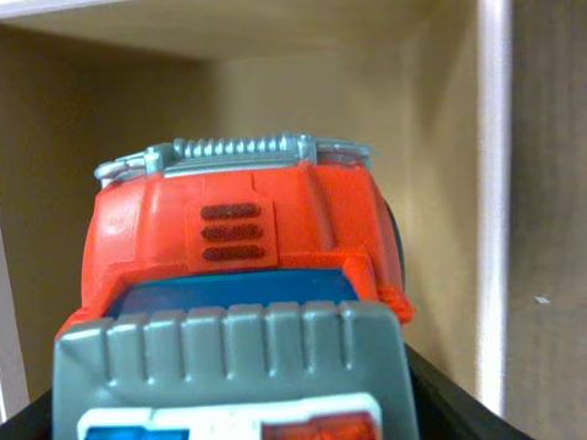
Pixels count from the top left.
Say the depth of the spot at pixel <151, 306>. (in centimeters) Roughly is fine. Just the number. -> 7
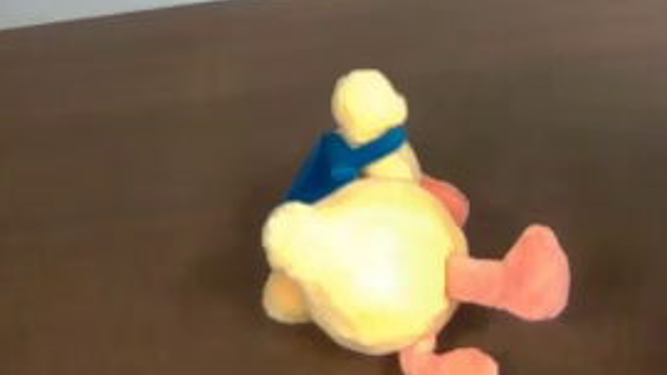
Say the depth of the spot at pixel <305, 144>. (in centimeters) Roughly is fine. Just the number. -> 44
